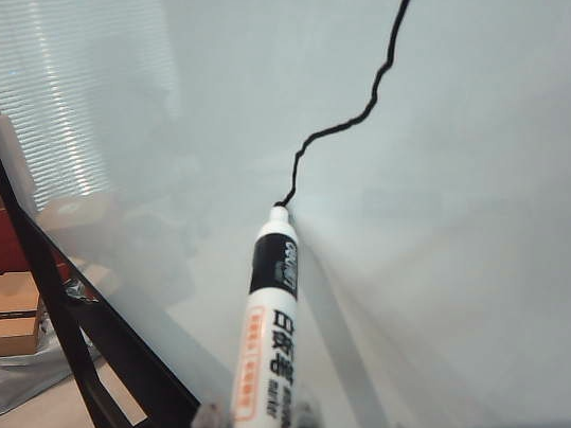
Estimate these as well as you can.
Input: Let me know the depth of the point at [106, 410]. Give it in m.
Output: About 1.020 m
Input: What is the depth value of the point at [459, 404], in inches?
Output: About 6.0 in
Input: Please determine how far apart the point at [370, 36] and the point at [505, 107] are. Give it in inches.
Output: About 1.6 in
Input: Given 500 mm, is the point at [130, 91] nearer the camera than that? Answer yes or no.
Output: Yes
